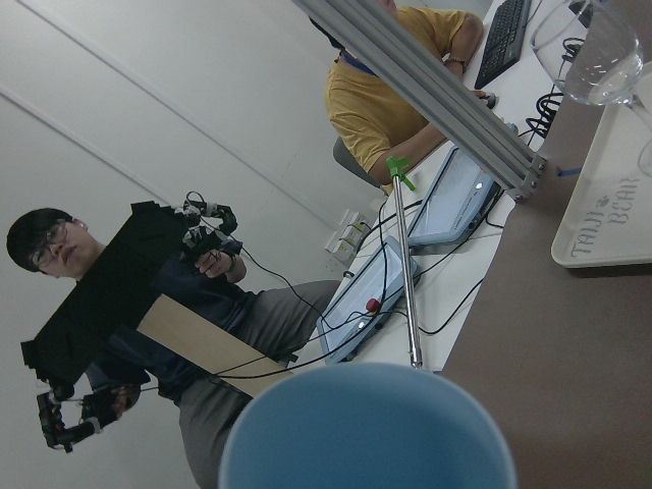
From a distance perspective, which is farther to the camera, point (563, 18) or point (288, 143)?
point (288, 143)

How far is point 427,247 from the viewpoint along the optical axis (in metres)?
1.038

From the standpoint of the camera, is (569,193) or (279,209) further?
(279,209)

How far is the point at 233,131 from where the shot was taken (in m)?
2.516

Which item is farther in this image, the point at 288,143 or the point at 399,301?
the point at 288,143

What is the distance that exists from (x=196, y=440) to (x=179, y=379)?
0.801 ft

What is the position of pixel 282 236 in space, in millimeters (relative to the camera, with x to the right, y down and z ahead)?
(-238, -56, 2571)

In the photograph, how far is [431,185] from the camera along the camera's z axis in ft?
3.724

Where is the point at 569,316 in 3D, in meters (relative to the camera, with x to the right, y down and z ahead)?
(0.251, 0.071, 0.487)

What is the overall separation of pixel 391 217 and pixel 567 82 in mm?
804

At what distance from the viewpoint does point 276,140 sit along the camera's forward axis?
262.6 centimetres

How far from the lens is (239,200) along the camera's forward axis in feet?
8.157

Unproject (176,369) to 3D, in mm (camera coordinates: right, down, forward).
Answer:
(-455, 371, 1441)

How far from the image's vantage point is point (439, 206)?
1050 mm

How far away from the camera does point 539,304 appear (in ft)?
1.742

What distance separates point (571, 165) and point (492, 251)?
246 millimetres

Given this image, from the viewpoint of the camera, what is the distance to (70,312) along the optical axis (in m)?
0.948

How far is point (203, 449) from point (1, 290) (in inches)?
51.98

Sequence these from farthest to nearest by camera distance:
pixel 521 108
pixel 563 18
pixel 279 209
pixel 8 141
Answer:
pixel 279 209, pixel 8 141, pixel 521 108, pixel 563 18

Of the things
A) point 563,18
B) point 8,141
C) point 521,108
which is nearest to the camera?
point 563,18

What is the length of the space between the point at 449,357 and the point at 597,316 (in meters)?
0.189

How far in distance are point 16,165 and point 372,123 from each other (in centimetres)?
158.4

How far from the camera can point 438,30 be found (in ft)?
5.115
